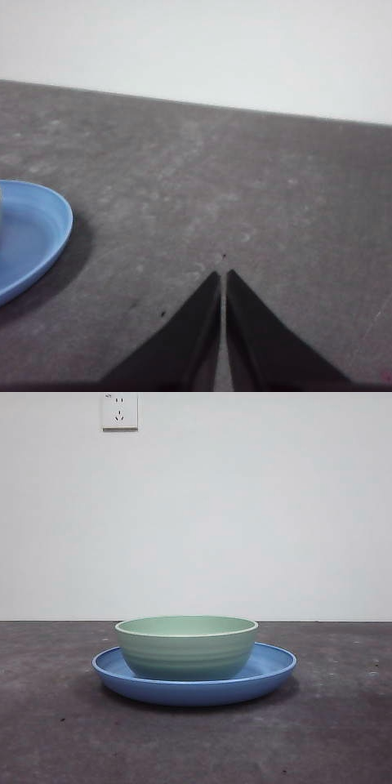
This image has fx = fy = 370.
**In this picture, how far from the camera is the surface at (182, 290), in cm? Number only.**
29.8

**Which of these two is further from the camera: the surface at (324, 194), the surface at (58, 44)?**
surface at (58, 44)

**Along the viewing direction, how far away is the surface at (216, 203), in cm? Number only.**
41.6

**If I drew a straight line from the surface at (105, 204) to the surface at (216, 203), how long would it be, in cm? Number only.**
12.2

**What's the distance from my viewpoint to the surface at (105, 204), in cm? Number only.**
41.3

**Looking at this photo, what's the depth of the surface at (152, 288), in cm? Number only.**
30.0

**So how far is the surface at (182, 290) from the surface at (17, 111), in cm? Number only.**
54.5

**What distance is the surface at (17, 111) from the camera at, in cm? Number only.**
68.6

